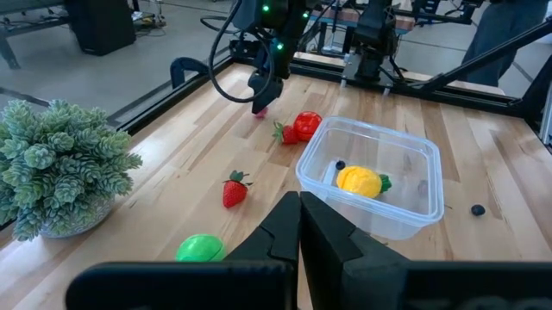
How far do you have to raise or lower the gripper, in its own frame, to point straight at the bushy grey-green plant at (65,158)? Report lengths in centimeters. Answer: down: 3.3 cm
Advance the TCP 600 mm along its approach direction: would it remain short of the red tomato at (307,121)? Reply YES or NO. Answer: NO
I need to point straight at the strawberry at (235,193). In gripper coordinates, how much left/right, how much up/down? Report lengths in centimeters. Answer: left: 6.7 cm, down: 11.3 cm
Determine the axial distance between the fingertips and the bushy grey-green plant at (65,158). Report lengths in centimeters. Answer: approx. 14.4 cm
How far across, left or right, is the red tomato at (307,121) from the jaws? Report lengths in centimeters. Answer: right: 3.9 cm
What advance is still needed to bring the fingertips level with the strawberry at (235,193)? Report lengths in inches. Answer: approx. 9.1 in
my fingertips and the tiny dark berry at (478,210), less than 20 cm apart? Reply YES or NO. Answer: NO
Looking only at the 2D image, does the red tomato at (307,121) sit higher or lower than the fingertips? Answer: higher
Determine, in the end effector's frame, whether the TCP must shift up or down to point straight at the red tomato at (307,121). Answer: down
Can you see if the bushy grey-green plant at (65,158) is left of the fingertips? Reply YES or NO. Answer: YES
